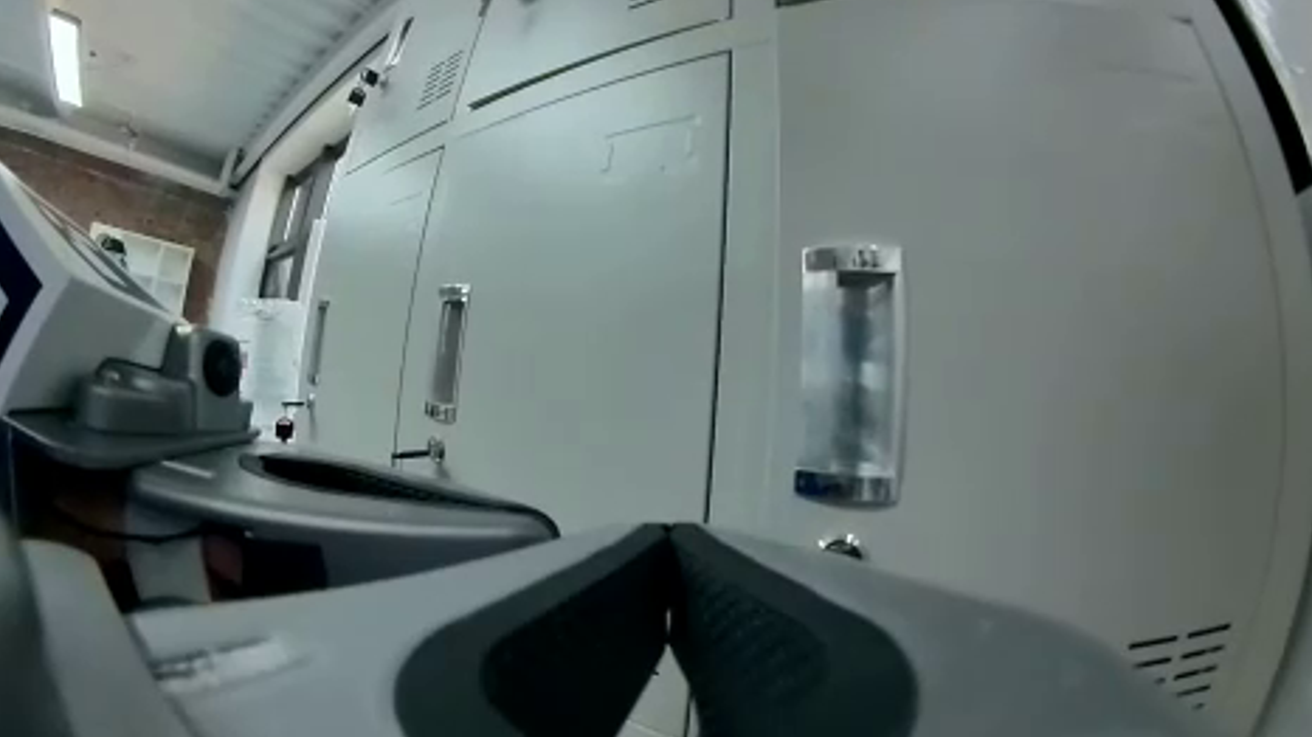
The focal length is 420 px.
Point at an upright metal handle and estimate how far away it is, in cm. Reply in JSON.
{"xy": [851, 375], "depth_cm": 18.4}
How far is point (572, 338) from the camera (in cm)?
25.9
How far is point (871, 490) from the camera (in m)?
0.170
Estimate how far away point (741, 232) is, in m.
0.223
